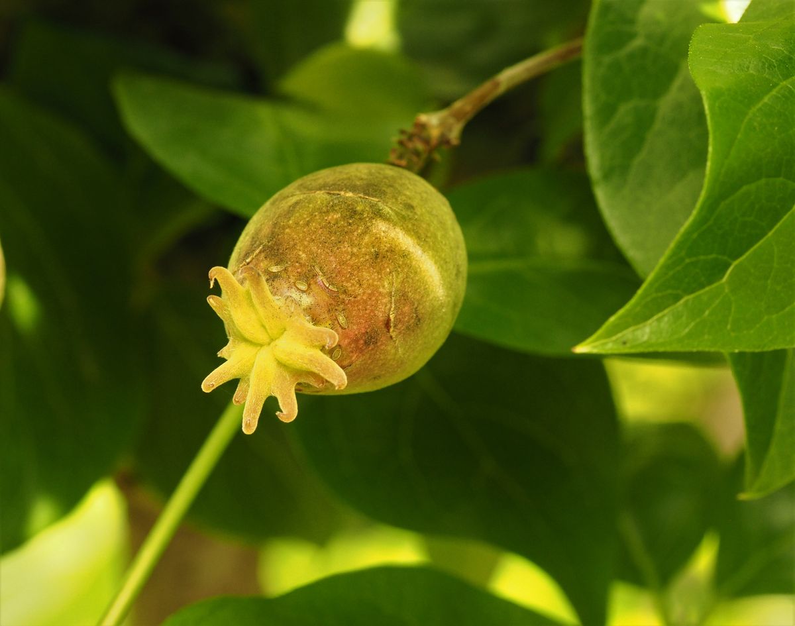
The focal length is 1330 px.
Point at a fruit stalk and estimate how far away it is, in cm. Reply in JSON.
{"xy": [470, 106], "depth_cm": 13.4}
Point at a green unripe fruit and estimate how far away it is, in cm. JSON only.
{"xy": [338, 287], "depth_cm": 10.6}
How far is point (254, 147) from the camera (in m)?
0.165
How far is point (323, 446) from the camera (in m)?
0.168
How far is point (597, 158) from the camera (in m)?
0.131
